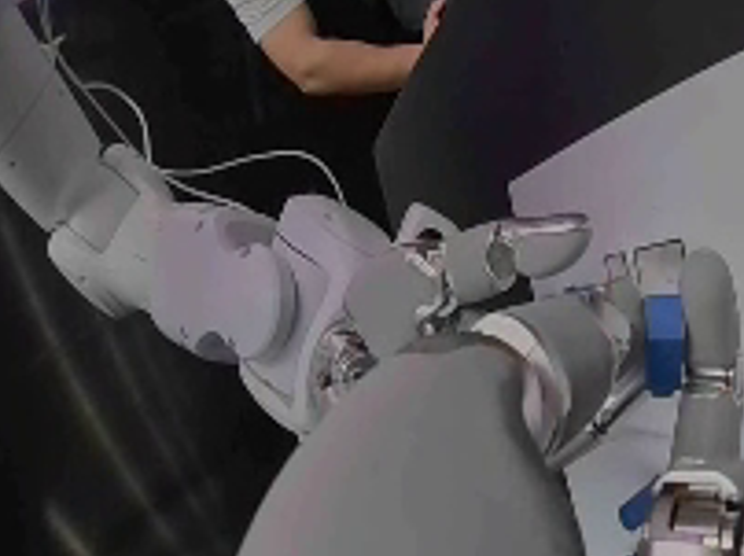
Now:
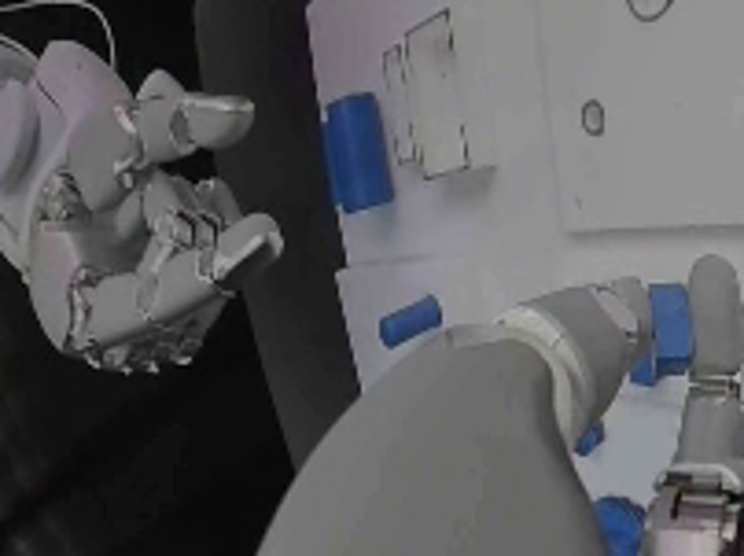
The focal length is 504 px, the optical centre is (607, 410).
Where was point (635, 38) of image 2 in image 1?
out of view
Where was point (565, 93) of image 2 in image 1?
out of view
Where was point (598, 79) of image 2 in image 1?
out of view
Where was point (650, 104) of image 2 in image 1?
out of view
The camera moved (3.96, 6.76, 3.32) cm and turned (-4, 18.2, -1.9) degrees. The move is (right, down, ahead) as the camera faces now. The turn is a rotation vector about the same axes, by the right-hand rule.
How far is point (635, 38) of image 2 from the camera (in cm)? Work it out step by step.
Match in image 1: out of view, so can't triangulate
Depth by eye: about 17.7 cm
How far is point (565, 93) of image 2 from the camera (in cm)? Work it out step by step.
Match in image 1: out of view, so can't triangulate
Depth by eye: about 20.2 cm
